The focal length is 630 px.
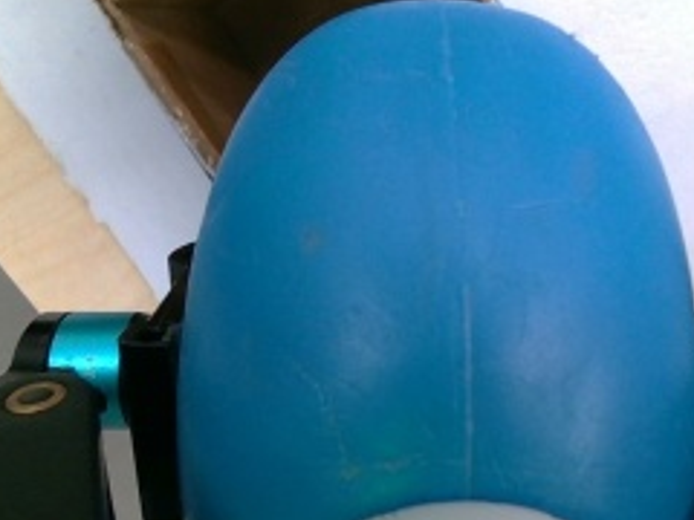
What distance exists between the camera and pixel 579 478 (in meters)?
0.063

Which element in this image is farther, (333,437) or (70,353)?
(70,353)

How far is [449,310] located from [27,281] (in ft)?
1.206

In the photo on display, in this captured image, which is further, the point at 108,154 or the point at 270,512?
the point at 108,154

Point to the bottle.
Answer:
(446, 313)

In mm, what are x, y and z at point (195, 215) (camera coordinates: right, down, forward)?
(-87, -26, 360)

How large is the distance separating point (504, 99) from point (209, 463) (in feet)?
0.177

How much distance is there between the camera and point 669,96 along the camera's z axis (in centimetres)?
34.0

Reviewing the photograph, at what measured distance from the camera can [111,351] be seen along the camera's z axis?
0.087 metres

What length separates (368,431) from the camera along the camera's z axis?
0.209 ft

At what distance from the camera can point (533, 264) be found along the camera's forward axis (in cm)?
6.7

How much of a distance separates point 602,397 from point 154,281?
0.336 metres

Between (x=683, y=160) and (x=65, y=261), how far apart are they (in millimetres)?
361

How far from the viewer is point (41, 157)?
35.0cm

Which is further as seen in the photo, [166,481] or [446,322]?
[166,481]

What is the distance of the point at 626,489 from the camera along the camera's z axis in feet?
0.211

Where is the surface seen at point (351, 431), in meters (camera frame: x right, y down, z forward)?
(0.000, 0.018, 0.064)

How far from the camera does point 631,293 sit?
69mm
